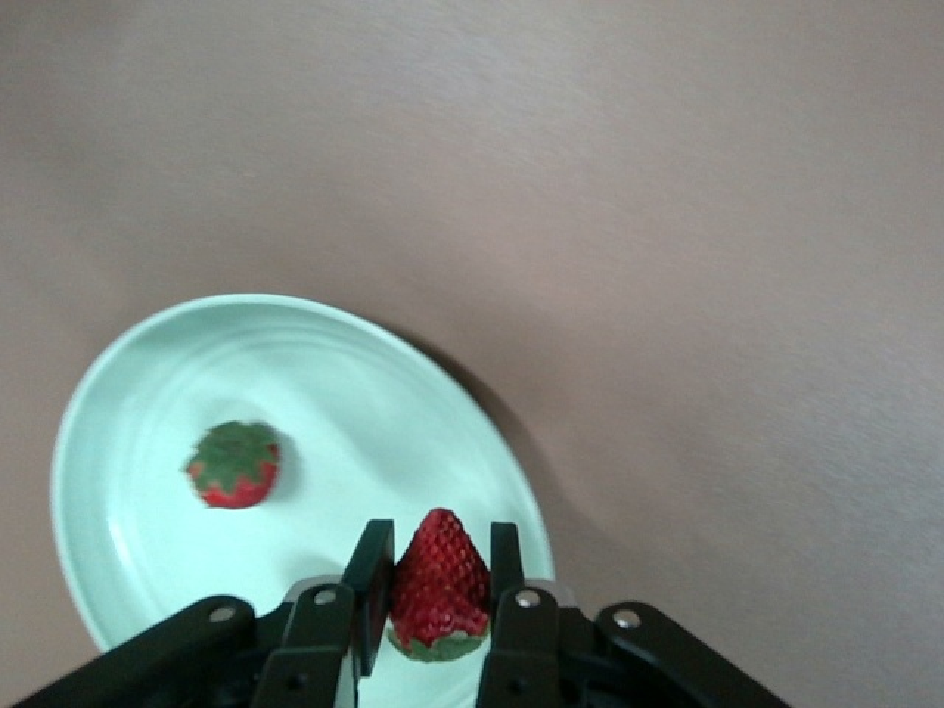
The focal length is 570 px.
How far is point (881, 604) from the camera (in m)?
0.191
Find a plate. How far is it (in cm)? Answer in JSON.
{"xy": [133, 369], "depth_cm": 21.3}
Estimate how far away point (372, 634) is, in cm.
13.0
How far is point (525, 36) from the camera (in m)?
0.177
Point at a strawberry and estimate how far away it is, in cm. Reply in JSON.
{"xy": [437, 580], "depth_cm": 14.2}
